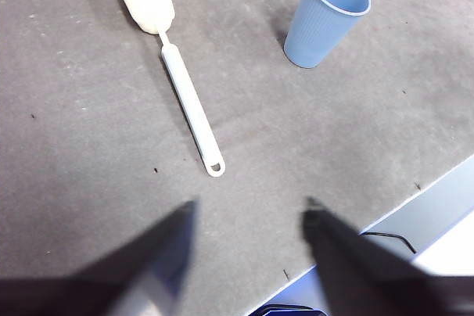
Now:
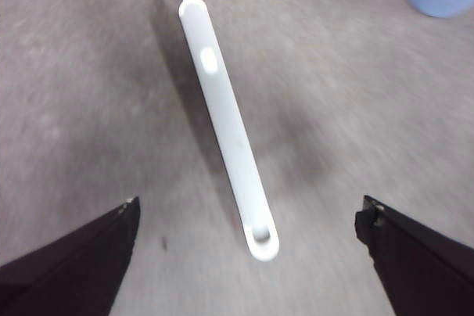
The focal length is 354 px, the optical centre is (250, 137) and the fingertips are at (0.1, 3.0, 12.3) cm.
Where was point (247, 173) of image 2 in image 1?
[205, 132]
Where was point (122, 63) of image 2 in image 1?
[125, 77]
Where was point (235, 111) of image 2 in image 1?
[197, 100]
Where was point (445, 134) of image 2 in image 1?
[313, 122]
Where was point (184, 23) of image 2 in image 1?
[165, 56]
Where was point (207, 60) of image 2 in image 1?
[179, 74]
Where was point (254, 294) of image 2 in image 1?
[212, 196]
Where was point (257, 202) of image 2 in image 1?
[212, 147]
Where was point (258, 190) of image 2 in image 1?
[212, 141]
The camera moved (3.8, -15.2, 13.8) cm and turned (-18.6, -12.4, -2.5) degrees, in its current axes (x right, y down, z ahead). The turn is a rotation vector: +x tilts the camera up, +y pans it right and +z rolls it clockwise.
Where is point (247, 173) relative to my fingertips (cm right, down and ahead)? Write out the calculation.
Match in image 1: (205, 132)
Lens distortion: small
Corrected for the turn = (205, 132) rotated by (18.6, 12.4, 2.5) degrees = (285, 12)
Shift in y = 12 - 173 = -161 px
Pixels from centre = 12 - 137 = -125 px
Depth = (focal length × move down - pixels from centre × move ahead) / shift = (354 × (-15.2) - (-125) × 13.8) / (-161) = (-5380.8 - (-1725)) / (-161) = -3655.8 / (-161) = 22.7 cm
Right of the camera = (x - centre x) × depth / focal length = (247 - 250) × 22.7 / 354 = -0.2 cm
Down from the camera = (y - centre y) × depth / focal length = (173 - 137) × 22.7 / 354 = 2.3 cm
Offset = (right, down, depth) - fingertips = (-0.2, 2.3, 22.7) - (0.1, 3.0, 12.3) = (-0.3, -0.7, 10.4) cm
Would the fingertips close on that exact spot? no
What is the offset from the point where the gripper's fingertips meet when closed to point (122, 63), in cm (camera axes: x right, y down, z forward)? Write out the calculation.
Match in image 1: (125, 77)
Lens distortion: small
Corrected for the turn = (125, 77) rotated by (18.6, 12.4, 2.5) degrees = (203, -51)
Shift in y = -51 - 63 = -114 px
Pixels from centre = -51 - 137 = -188 px
Depth = (focal length × move down - pixels from centre × move ahead) / shift = (354 × (-15.2) - (-188) × 13.8) / (-114) = (-5380.8 - (-2594.4)) / (-114) = -2786.4 / (-114) = 24.4 cm
Right of the camera = (x - centre x) × depth / focal length = (122 - 250) × 24.4 / 354 = -8.8 cm
Down from the camera = (y - centre y) × depth / focal length = (63 - 137) × 24.4 / 354 = -5.1 cm
Offset = (right, down, depth) - fingertips = (-8.8, -5.1, 24.4) - (0.1, 3.0, 12.3) = (-8.9, -8.1, 12.1) cm
Would the fingertips close on that exact spot? no
